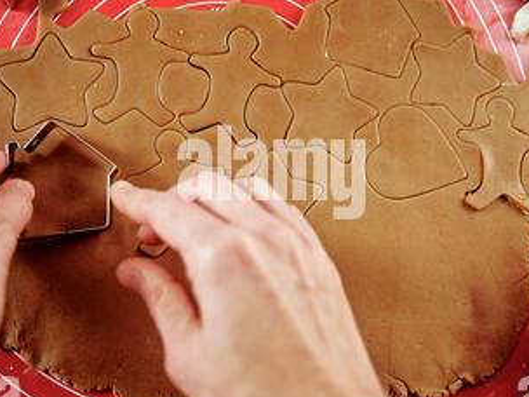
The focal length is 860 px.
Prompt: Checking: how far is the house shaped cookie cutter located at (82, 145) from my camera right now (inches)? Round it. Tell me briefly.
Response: About 18 inches from the camera.

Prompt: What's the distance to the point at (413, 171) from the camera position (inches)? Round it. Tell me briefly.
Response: Maybe 19 inches.

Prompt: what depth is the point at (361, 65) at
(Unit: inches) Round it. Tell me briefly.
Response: About 20 inches from the camera.

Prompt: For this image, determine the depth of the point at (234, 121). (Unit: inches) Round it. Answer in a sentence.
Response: The camera is 19 inches from the point at (234, 121).

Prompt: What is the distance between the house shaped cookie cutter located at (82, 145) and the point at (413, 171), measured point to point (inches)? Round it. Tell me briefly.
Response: Close to 7 inches.

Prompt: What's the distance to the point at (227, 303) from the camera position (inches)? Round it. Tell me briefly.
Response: Somewhere near 13 inches.

